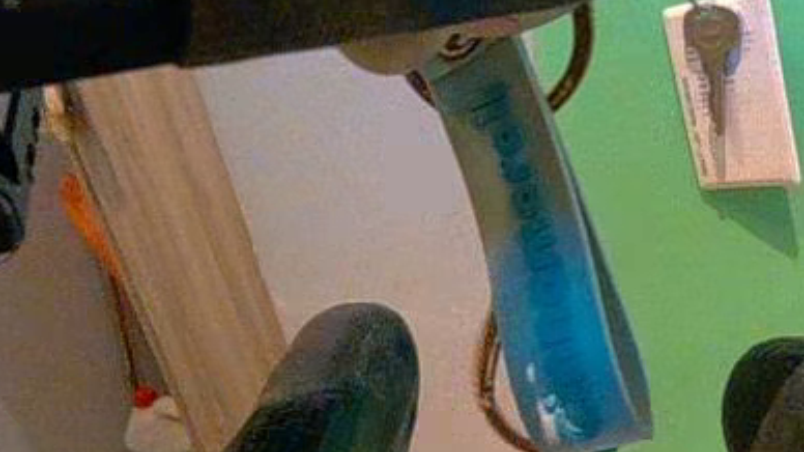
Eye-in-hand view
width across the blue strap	1.4 centimeters
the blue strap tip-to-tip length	5.1 centimeters
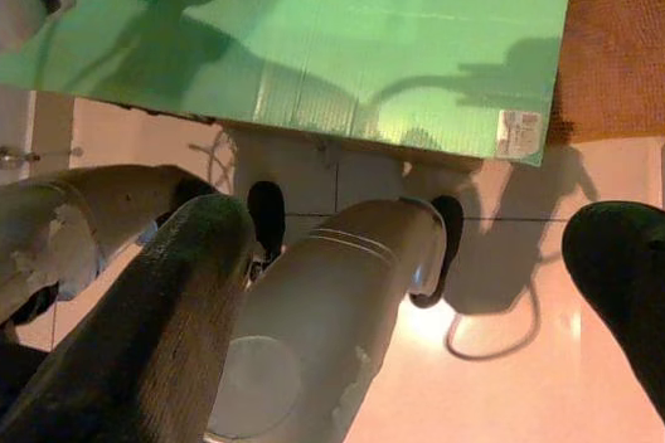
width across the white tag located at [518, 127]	2.6 centimeters
